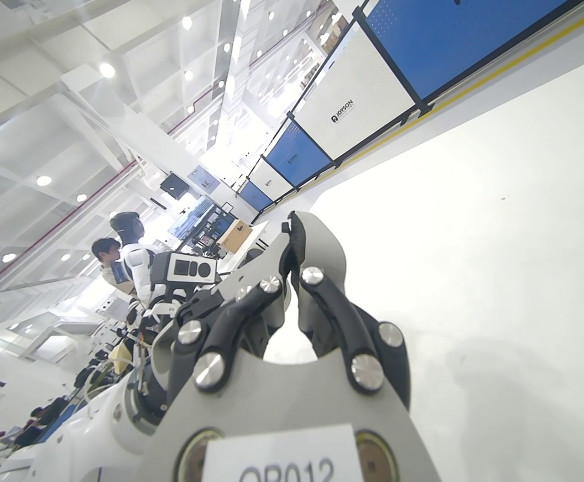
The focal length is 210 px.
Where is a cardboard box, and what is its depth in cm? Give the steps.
Location: (238, 231)
Edges: (225, 248), (245, 223)
Size in pixels = √((245 - 225)² + (248 - 223)²) = 32 px
True size ≈ 26.3 cm
Depth = focal length · true size / size in pixels = 210 · 26.3 / 32 = 172.6 cm
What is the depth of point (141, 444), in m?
0.155
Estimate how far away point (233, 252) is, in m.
1.663
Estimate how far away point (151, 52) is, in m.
3.174
